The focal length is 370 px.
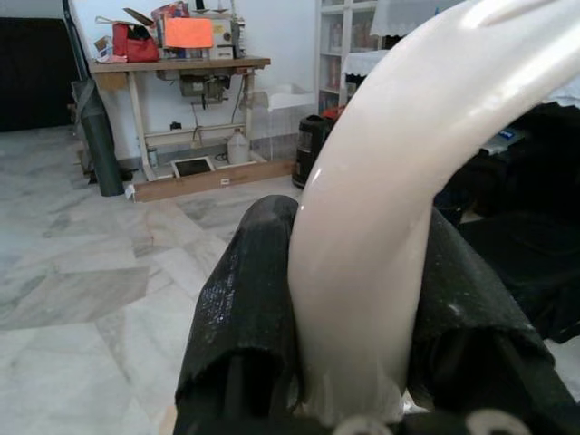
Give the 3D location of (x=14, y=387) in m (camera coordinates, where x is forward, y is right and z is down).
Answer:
(1.000, -0.757, 0.473)

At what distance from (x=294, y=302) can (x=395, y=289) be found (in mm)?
16

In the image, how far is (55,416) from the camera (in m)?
0.928

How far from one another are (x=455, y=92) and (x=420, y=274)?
3.4 cm

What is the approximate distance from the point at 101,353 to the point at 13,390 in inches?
8.52

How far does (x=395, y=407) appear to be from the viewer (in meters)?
0.065

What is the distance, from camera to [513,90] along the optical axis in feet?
0.215

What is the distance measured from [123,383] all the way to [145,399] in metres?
0.088

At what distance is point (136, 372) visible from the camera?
1.038 m

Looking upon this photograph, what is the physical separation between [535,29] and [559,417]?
0.229 feet

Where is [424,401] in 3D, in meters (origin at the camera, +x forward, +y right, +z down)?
(0.063, 0.023, 0.032)

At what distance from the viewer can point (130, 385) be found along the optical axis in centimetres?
100.0

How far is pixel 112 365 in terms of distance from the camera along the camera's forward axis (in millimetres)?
1058

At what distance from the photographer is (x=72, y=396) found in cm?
97.3

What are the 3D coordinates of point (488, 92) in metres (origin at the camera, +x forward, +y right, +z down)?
(0.065, 0.035, -0.021)

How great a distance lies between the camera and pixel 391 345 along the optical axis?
0.060 meters

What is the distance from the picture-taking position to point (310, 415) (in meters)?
0.064
